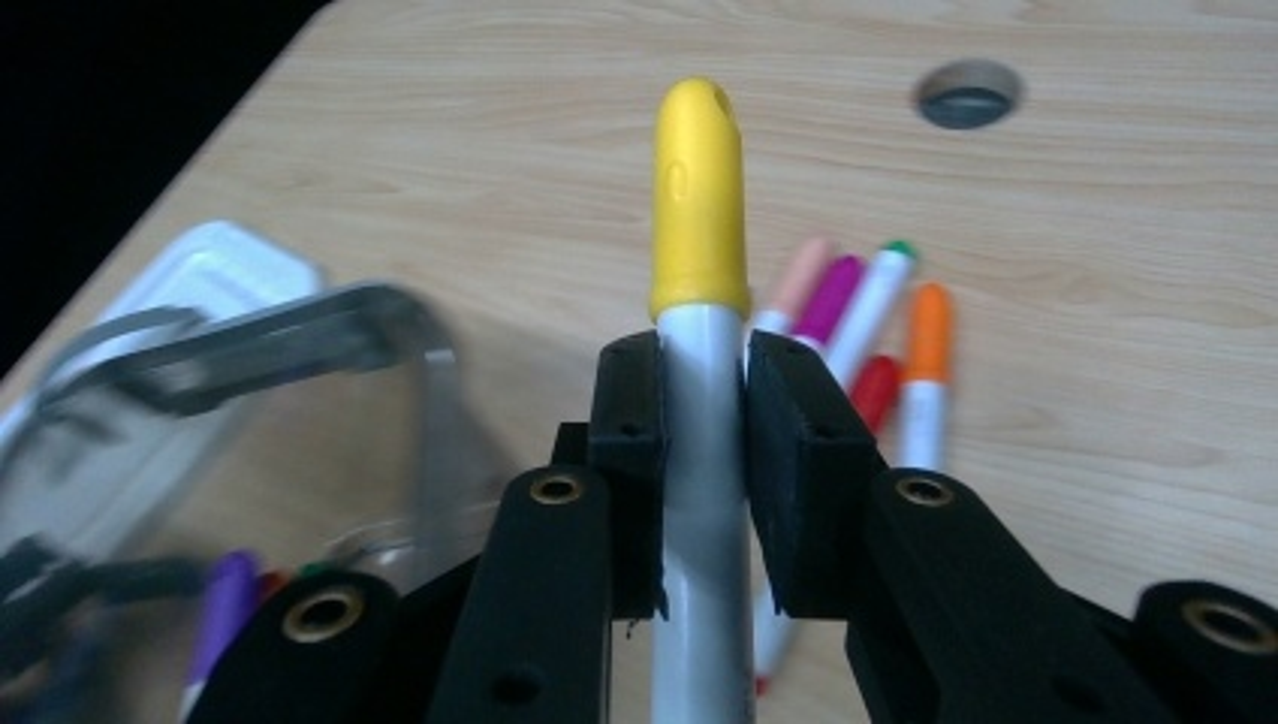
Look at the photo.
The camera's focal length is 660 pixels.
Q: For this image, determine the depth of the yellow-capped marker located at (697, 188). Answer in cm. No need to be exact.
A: It's roughly 12 cm from the lens.
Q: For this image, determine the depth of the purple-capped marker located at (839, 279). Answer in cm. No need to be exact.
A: It's roughly 28 cm from the lens.
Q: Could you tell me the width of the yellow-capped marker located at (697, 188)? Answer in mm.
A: I'd put it at 16 mm.
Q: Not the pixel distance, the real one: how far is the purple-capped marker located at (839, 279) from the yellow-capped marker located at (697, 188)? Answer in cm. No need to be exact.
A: About 18 cm apart.
